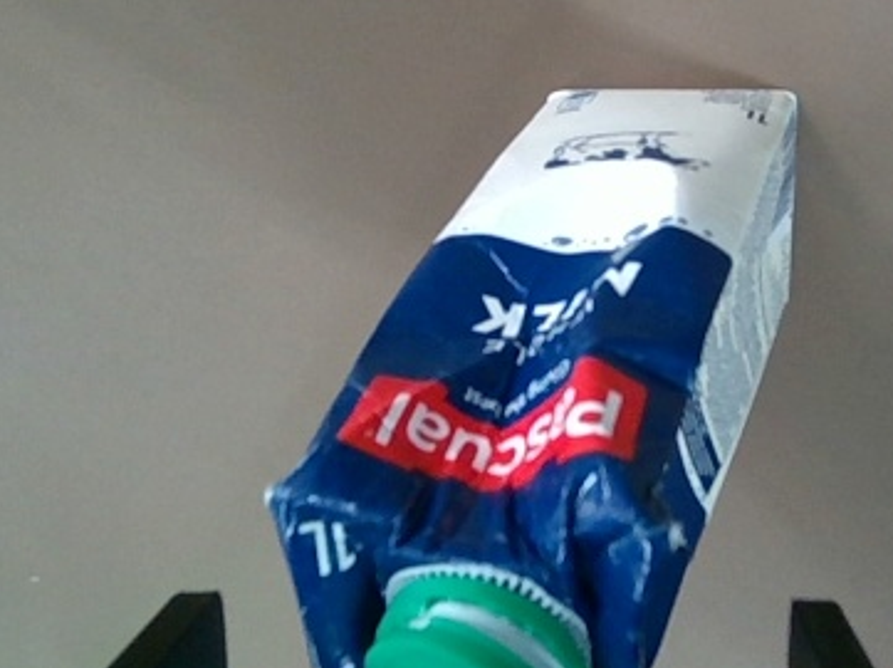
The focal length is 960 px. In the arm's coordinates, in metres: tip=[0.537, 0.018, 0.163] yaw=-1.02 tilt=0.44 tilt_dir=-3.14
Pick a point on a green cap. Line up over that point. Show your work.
Green cap: pixel (478, 664)
Spot straight below the gripper: (516, 622)
Offset right in the picture ≈ 0.007 m (measured parallel to the ground, though from here the point appears left of the landing spot)
Offset up in the picture ≈ 0.030 m (measured parallel to the ground, though from here the point appears below the landing spot)
Picture right, in the arm's axes = (cos(yaw), sin(yaw)) = (cos(-1.02), sin(-1.02)) = (0.523, -0.852)
Picture up, in the arm's axes = (-sin(yaw), cos(yaw)) = (0.852, 0.523)
Move = offset right * picture right + offset up * picture up = 0.007 * (0.523, -0.852) + 0.030 * (0.852, 0.523) = (0.029, 0.010) m
New position = tip + move = (0.537, 0.018) + (0.029, 0.010) = (0.566, 0.028) m
Length of the move = sqrt(0.029^2 + 0.010^2) = 0.031 m
Lined up before the move (within 0.02 m)? 0.031 >= 0.02, so no
